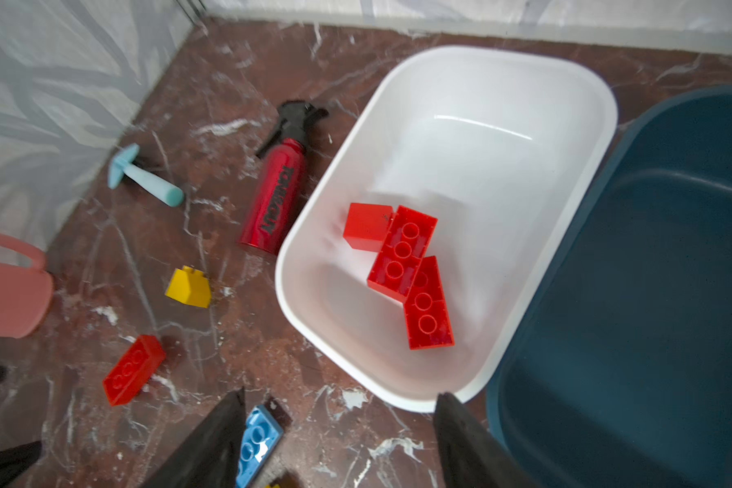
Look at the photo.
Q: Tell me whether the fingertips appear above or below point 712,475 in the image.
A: Above.
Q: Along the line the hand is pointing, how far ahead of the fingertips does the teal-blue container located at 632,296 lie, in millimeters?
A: 91mm.
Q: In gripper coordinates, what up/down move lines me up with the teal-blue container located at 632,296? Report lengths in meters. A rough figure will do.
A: Down 0.03m.
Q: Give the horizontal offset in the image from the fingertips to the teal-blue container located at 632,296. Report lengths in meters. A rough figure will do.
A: Right 0.21m.
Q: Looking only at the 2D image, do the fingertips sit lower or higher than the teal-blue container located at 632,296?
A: Lower.
